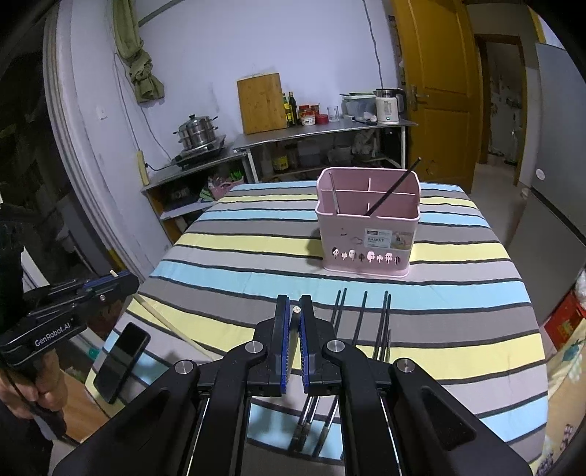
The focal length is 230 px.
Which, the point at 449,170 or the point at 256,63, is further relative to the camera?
the point at 449,170

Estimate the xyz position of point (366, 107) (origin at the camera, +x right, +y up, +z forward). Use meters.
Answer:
(0.524, 0.963, 1.293)

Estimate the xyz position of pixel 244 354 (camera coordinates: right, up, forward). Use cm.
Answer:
(-1.7, -3.9, 7.3)

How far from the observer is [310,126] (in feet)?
4.505

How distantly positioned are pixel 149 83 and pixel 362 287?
72.82 inches

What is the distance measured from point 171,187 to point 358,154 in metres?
1.391

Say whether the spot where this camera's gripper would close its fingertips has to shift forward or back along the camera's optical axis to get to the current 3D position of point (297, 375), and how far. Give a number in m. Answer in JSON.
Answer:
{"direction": "forward", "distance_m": 0.112}

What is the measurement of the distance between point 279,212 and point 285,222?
0.049 metres

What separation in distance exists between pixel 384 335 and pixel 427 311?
2.95 inches

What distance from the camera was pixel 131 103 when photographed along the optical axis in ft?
3.427

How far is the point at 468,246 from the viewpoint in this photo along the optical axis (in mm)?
328

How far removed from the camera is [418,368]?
0.199 feet

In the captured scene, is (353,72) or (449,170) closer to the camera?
(353,72)

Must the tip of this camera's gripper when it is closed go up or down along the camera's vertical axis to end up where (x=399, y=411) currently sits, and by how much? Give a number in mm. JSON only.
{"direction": "down", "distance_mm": 17}

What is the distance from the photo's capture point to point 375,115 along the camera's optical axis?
1284mm

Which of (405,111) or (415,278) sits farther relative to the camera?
(405,111)

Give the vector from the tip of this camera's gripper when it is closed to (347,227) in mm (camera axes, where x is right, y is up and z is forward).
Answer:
(77, 62, 176)

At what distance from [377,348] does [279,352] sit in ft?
0.727

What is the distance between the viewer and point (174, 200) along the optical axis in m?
1.425

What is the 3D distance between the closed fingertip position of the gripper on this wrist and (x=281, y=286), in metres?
0.231

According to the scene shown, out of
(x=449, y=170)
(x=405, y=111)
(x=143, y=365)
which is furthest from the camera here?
(x=449, y=170)

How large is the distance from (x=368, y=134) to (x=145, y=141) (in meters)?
1.632

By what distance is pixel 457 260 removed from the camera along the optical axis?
31.5 centimetres

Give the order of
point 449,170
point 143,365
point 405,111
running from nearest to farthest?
point 143,365, point 405,111, point 449,170

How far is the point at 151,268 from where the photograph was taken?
1.292 metres

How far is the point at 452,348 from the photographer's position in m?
0.212

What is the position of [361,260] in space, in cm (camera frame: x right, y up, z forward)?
(10.9, -2.3, 34.0)
